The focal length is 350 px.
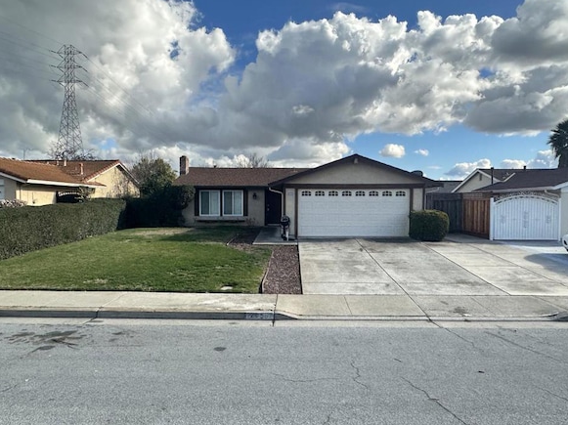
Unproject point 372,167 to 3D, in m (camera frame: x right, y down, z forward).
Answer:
(4.19, -2.12, 16.61)

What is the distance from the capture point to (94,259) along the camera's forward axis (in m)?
11.0

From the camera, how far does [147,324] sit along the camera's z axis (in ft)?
19.6

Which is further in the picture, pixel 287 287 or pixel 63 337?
pixel 287 287

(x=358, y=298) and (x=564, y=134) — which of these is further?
(x=564, y=134)

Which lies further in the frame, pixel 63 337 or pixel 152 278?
pixel 152 278

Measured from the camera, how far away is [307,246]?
1399 cm

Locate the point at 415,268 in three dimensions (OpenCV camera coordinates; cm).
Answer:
(379, 161, 1018)

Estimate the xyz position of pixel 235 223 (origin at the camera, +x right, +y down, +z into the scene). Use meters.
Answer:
(-3.09, 0.68, 22.46)

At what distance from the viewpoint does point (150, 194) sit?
22205mm

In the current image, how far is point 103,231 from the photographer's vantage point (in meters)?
18.1

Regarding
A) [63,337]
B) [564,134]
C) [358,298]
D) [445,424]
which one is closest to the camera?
[445,424]

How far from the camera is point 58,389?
3.80 meters

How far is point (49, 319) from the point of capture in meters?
6.20

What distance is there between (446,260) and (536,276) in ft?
8.22

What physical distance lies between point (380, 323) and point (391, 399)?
2.47 meters

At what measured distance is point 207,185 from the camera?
2222 centimetres

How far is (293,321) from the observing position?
611cm

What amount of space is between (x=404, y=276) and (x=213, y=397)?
6741mm

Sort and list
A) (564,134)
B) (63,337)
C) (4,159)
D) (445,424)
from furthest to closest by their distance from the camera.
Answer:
(564,134) → (4,159) → (63,337) → (445,424)

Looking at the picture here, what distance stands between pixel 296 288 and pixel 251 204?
14.8 metres

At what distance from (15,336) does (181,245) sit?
8.51 meters

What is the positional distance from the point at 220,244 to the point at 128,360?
990 centimetres
